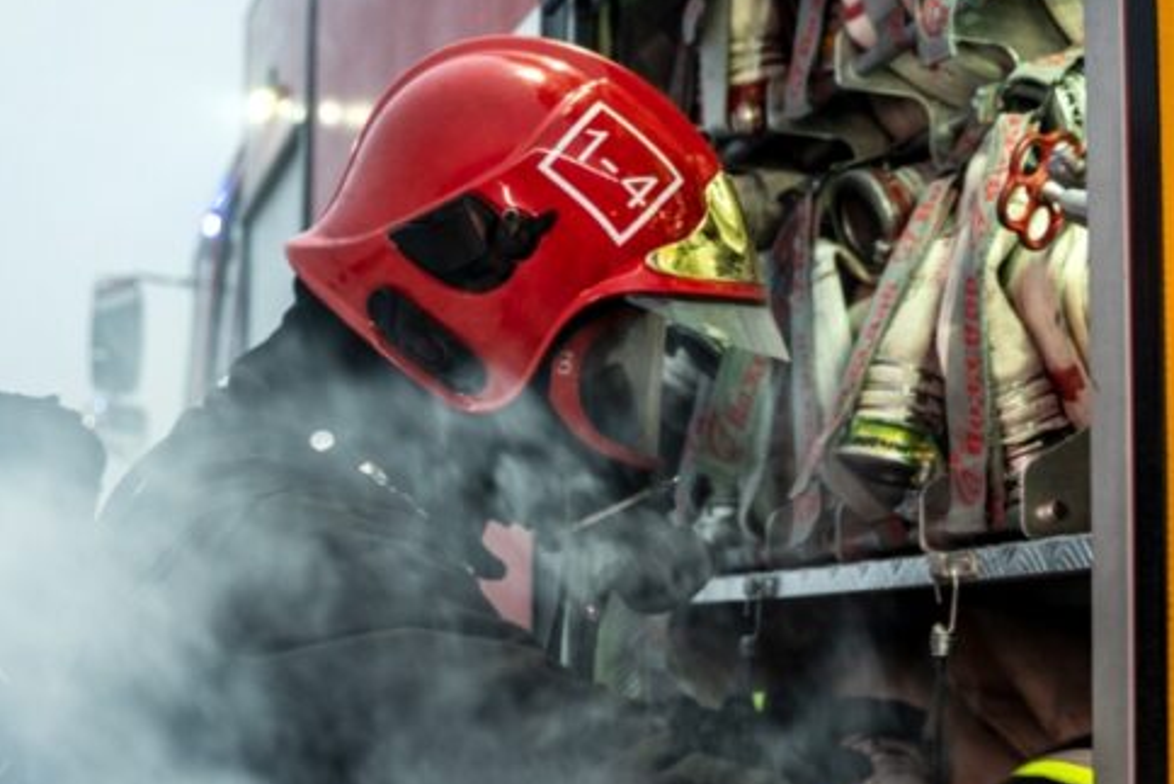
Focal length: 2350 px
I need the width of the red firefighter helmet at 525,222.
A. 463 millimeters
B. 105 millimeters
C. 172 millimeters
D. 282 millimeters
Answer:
D
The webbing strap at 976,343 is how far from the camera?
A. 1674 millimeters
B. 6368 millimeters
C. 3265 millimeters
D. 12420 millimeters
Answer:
A
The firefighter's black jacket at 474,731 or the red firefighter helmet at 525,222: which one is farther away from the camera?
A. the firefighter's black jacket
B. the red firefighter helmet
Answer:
B
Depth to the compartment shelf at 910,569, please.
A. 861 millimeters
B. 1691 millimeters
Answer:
B
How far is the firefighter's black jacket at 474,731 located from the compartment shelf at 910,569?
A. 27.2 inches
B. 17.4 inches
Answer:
B
